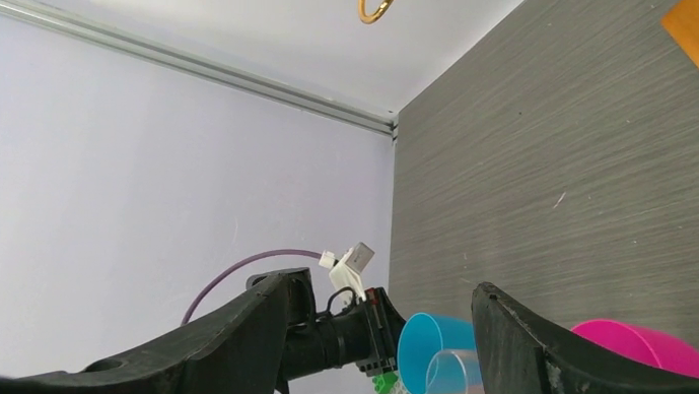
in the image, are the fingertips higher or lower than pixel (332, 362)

Higher.

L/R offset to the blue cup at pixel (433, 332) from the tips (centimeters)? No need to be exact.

5cm right.

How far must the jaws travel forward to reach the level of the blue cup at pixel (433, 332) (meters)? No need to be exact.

0.14m.

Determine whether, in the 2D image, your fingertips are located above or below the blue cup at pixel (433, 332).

Above.

